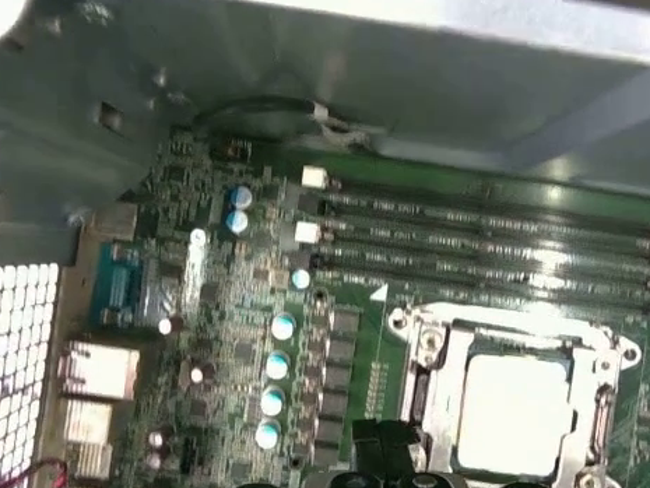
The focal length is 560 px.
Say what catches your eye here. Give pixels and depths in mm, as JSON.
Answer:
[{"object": "cpu cover", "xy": [441, 353], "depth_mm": 213}]

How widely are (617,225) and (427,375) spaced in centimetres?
9.7

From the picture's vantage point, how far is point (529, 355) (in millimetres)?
213

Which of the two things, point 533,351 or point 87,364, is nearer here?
point 87,364

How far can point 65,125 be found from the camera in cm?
11.5

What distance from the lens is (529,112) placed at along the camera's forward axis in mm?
147

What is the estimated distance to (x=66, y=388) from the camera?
0.621 feet

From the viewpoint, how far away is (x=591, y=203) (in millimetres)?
217

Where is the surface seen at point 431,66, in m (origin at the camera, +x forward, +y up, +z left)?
(0.127, 0.041, -0.025)

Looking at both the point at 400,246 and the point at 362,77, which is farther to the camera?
the point at 400,246

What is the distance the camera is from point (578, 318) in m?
0.217

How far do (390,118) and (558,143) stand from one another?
5.2 cm

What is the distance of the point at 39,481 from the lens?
186 millimetres

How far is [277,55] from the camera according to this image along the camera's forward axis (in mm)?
130

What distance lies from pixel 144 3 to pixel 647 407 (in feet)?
0.751

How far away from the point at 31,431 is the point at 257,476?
0.085m

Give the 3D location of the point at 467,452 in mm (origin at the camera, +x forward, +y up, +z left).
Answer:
(211, -80, -55)

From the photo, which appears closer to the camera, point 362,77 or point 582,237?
point 362,77
